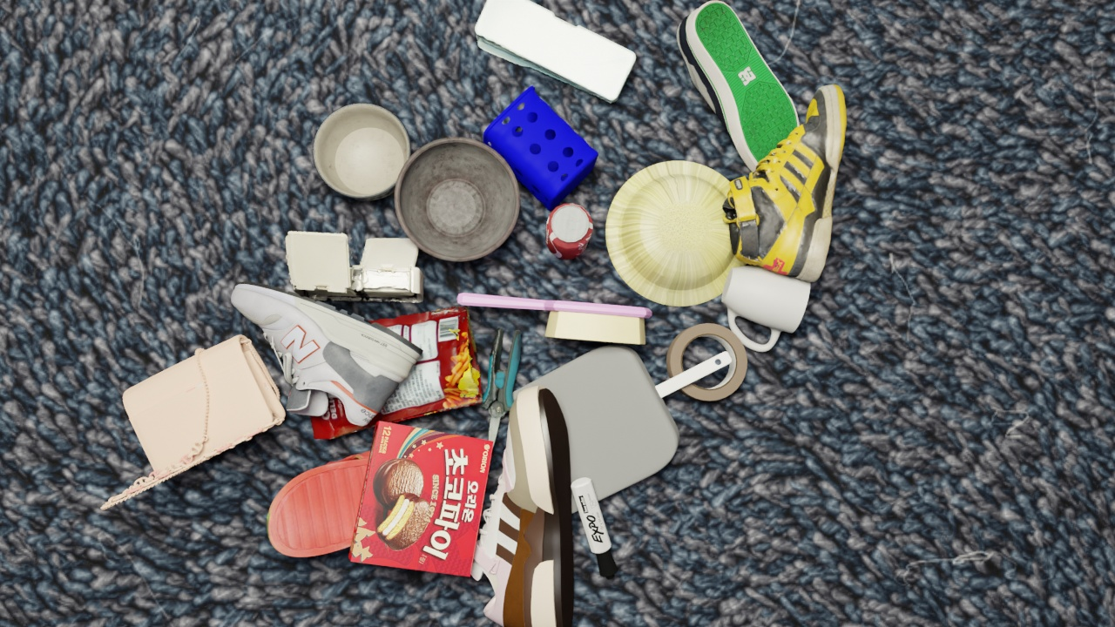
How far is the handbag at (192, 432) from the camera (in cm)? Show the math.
Edges: (101, 506), (285, 416)
Actual size across the line of sight ≈ 22.6 cm
Apparent size = sqrt((285 - 101)^2 + (506 - 416)^2) = 205 px
Focal length ≈ 800 px
Depth = focal length * actual size / apparent size = 800 * 22.6 / 205 = 88.2 cm
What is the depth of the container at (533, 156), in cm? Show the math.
Edges: (503, 110), (577, 186)
Actual size across the line of sight ≈ 12.8 cm
Apparent size = sqrt((577 - 503)^2 + (186 - 110)^2) = 106 px
Depth = focal length * actual size / apparent size = 800 * 12.8 / 106 = 96.6 cm
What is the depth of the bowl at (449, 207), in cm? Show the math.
Edges: (394, 199), (519, 199)
Actual size across the line of sight ≈ 15.1 cm
Apparent size = 519 - 394 = 125 px
Depth = focal length * actual size / apparent size = 800 * 15.1 / 125 = 96.6 cm
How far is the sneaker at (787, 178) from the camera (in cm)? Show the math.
Edges: (831, 84), (804, 281)
Actual size across the line of sight ≈ 23.5 cm
Apparent size = sqrt((831 - 804)^2 + (281 - 84)^2) = 199 px
Depth = focal length * actual size / apparent size = 800 * 23.5 / 199 = 94.5 cm
